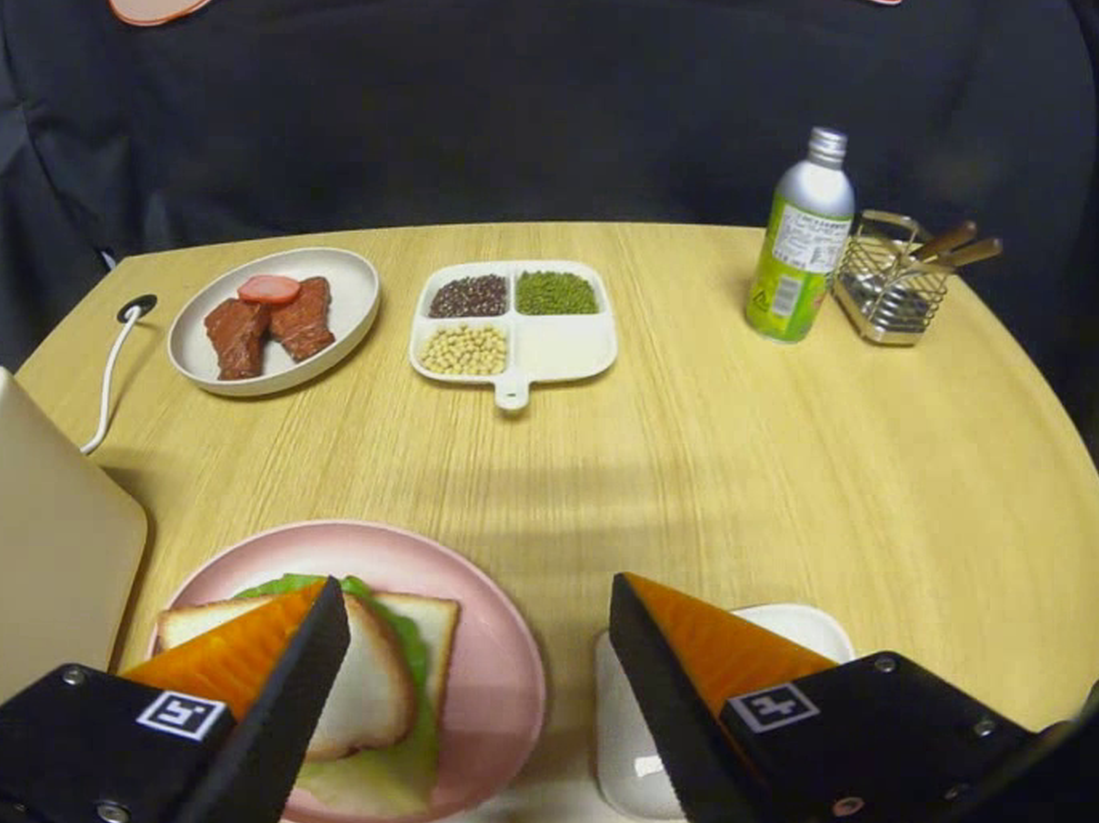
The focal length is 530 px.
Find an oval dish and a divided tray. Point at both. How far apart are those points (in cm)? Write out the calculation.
Oval dish: pixel (346, 338), depth ≈ 39.3 cm
Divided tray: pixel (567, 346), depth ≈ 39.6 cm
Gap across the image ≈ 16.9 cm
Depth gap = 39.6 - 39.3 = 0.3 cm
Total distance = √(gap across the image² + depth gap²) = √(16.9² + 0.3²) = 16.9 cm
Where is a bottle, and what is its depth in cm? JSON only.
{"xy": [801, 242], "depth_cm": 33.1}
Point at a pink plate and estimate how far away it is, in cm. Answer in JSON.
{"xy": [510, 674], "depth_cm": 21.3}
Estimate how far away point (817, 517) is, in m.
0.274
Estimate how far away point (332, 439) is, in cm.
35.5
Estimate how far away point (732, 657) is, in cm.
8.8
